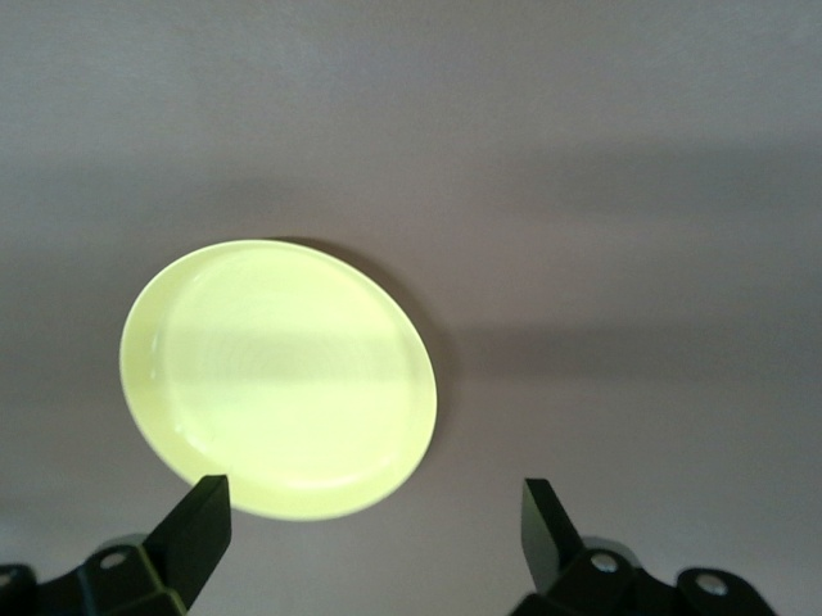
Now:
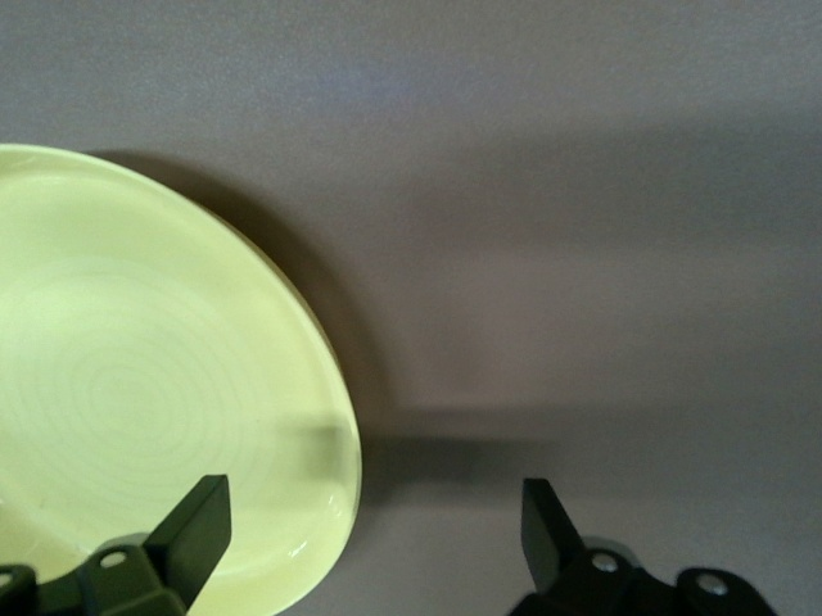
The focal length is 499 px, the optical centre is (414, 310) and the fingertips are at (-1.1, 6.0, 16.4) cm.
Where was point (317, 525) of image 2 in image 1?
[403, 439]
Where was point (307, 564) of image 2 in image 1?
[396, 463]
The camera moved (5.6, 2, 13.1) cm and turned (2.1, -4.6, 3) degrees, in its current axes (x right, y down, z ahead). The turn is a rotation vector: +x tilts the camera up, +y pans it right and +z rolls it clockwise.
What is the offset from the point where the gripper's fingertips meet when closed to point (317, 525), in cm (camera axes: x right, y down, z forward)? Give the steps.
Same point in image 1: (403, 439)
Lens distortion: small
Corrected for the turn = (403, 439) rotated by (-2.1, 4.6, -3) degrees = (451, 458)
Parallax in x = 451 - 317 = 134 px
Pixels from centre = 451 - 414 = 37 px
Depth = (focal length * move right - pixels from centre * move ahead) / parallax = (499 * 5.6 - 37 * 13.1) / 134 = (2794.4 - 484.7) / 134 = 2309.7 / 134 = 17.2 cm
Right of the camera = (x - centre x) * depth / focal length = (317 - 414) * 17.2 / 499 = -3.3 cm
Down from the camera = (y - centre y) * depth / focal length = (525 - 310) * 17.2 / 499 = 7.4 cm
Offset = (right, down, depth) - fingertips = (-3.3, 7.4, 17.2) - (-1.1, 6.0, 16.4) = (-2.2, 1.4, 0.8) cm
If I closed now, would that point be between the fingertips? maybe
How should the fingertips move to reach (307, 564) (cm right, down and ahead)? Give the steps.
Same point in image 1: (396, 463)
Lens distortion: small
Corrected for the turn = (396, 463) rotated by (-2.1, 4.6, -3) degrees = (445, 483)
Parallax in x = 445 - 307 = 138 px
Pixels from centre = 445 - 414 = 31 px
Depth = (focal length * move right - pixels from centre * move ahead) / parallax = (499 * 5.6 - 31 * 13.1) / 138 = (2794.4 - 406.1) / 138 = 2388.3 / 138 = 17.3 cm
Right of the camera = (x - centre x) * depth / focal length = (307 - 414) * 17.3 / 499 = -3.7 cm
Down from the camera = (y - centre y) * depth / focal length = (564 - 310) * 17.3 / 499 = 8.8 cm
Offset = (right, down, depth) - fingertips = (-3.7, 8.8, 17.3) - (-1.1, 6.0, 16.4) = (-2.6, 2.8, 0.9) cm
If I closed now, would that point be between the fingertips? no
